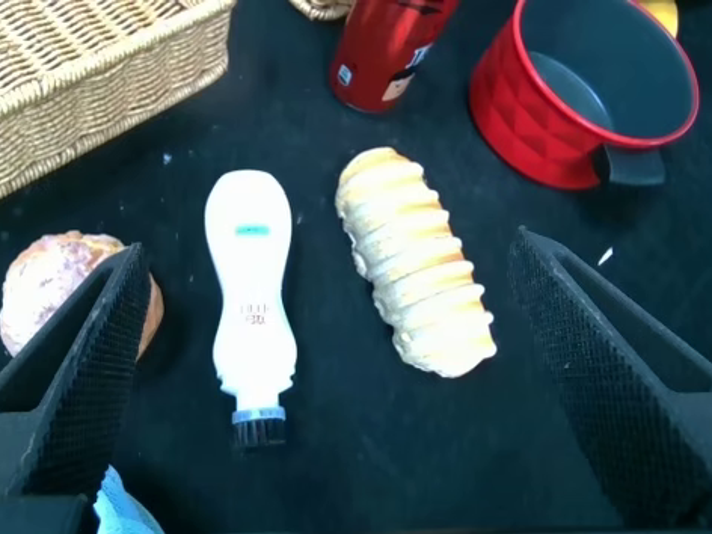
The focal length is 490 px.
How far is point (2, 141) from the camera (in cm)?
24.1
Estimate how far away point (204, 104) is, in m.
0.327
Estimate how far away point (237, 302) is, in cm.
24.9
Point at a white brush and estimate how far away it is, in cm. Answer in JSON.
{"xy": [249, 302], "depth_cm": 24.9}
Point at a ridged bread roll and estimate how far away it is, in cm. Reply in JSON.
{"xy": [417, 264], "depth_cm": 27.7}
